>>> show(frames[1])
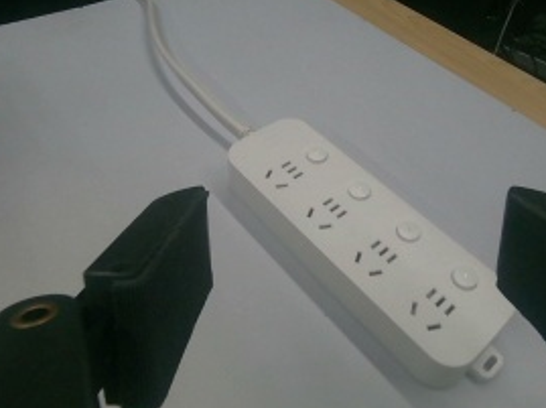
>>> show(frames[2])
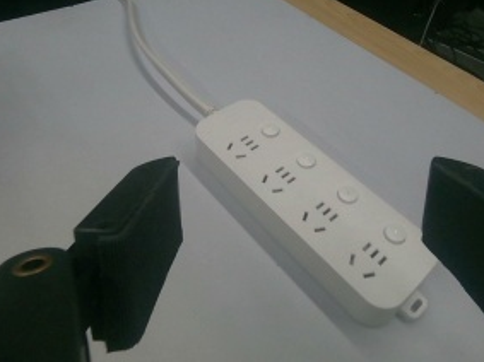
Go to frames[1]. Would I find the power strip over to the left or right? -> Right.
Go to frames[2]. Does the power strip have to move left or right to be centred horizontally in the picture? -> Left.
